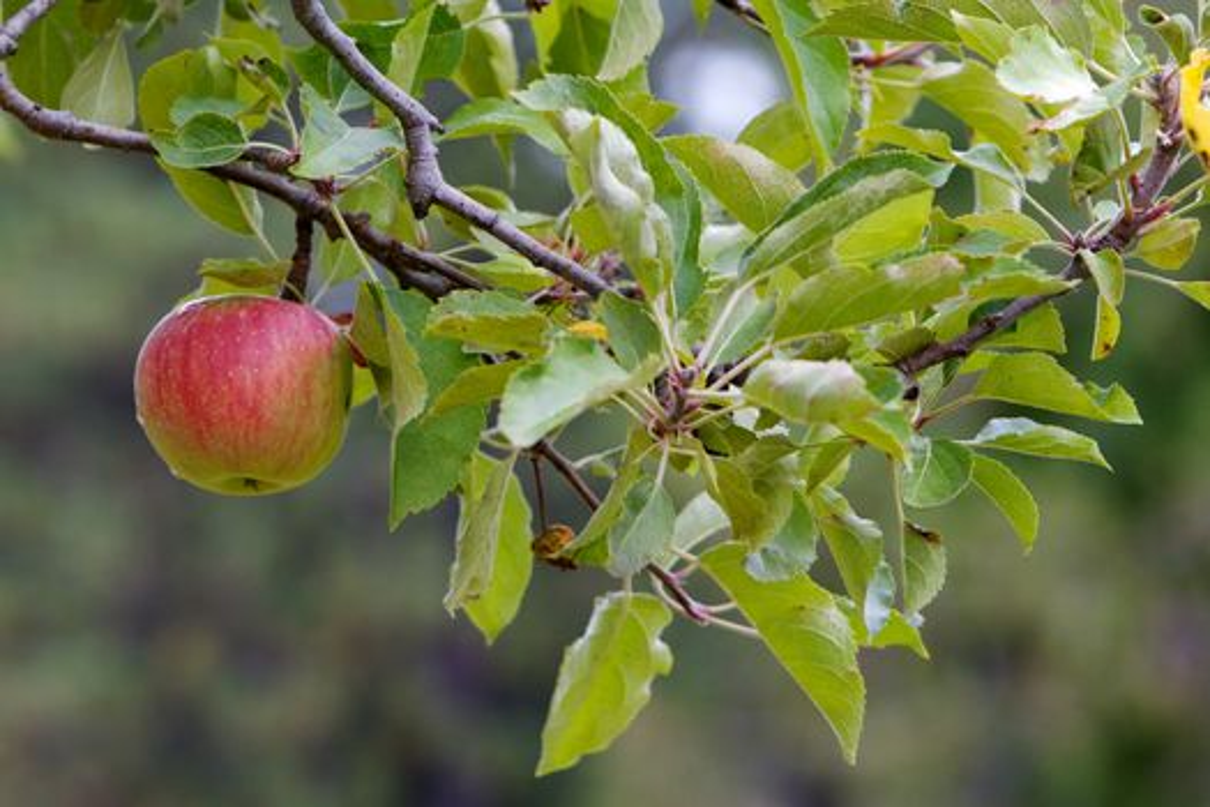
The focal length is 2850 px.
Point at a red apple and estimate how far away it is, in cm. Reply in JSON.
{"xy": [245, 393], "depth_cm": 97.7}
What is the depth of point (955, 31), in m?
0.890
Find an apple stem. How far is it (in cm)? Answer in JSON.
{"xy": [300, 259], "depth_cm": 99.6}
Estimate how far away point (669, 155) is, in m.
0.891
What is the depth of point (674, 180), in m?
0.865
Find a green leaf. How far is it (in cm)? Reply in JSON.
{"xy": [432, 434], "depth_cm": 90.4}
